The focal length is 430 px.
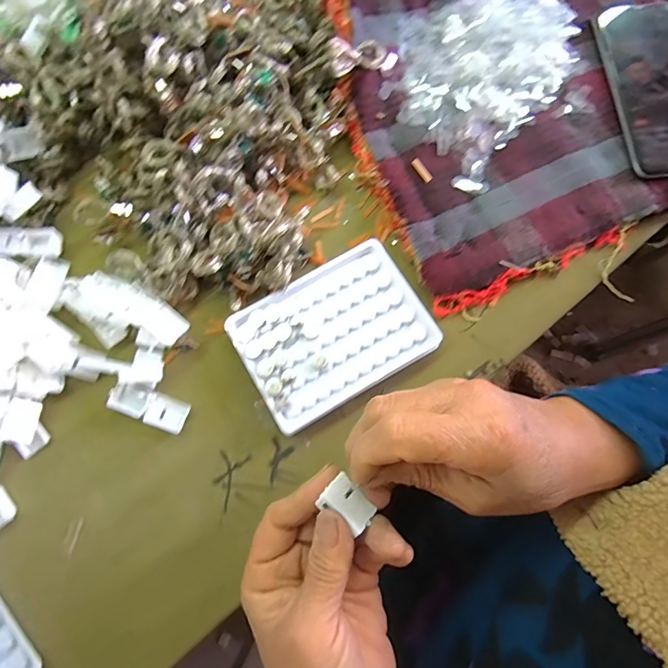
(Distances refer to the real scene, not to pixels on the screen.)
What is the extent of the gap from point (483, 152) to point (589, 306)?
3.065ft

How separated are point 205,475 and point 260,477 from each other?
38mm

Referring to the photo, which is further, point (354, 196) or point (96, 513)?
point (354, 196)

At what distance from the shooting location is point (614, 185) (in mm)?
339

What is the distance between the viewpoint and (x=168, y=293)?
31.2cm

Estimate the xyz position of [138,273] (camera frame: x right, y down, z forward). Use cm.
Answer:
(-14.0, -4.3, 31.1)

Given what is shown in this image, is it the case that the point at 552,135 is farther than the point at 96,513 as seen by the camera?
Yes

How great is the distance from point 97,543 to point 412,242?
1.008 feet

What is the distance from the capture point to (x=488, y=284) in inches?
12.76

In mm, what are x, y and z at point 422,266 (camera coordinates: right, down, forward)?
(67, -51, 330)

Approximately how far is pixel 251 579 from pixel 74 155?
357 mm

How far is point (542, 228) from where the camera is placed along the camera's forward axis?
33.2cm

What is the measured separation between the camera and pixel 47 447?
1.009 ft

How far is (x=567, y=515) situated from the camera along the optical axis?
0.26 meters

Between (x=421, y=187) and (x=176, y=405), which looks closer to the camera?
(x=176, y=405)

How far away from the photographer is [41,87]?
0.34 meters

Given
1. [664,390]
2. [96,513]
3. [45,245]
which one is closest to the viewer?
[664,390]

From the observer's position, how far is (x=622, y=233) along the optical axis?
337 millimetres

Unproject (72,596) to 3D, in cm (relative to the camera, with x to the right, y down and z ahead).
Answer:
(-17.3, 17.4, 28.7)

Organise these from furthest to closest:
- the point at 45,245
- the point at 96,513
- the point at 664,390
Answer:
the point at 45,245, the point at 96,513, the point at 664,390

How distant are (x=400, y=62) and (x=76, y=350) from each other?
346 millimetres

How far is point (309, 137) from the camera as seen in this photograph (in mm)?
331

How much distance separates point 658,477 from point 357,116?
1.042 ft
